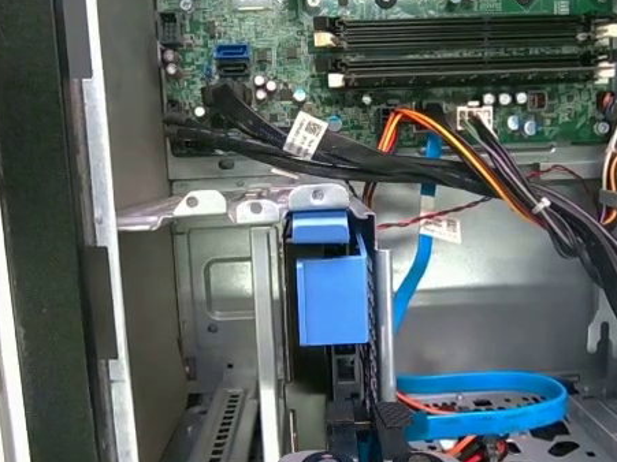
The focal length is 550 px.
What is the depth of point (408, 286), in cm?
25.6
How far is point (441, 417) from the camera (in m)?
0.167
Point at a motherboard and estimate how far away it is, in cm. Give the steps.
Location: (355, 0)
Opposite edges: (159, 14), (612, 14)
Apparent span = 612 − 159 = 453 px
Physical span ≈ 24.0 cm
Depth = focal length × physical span ÷ apparent span = 550 × 24.0 ÷ 453 = 29.1 cm
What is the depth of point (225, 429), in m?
0.268
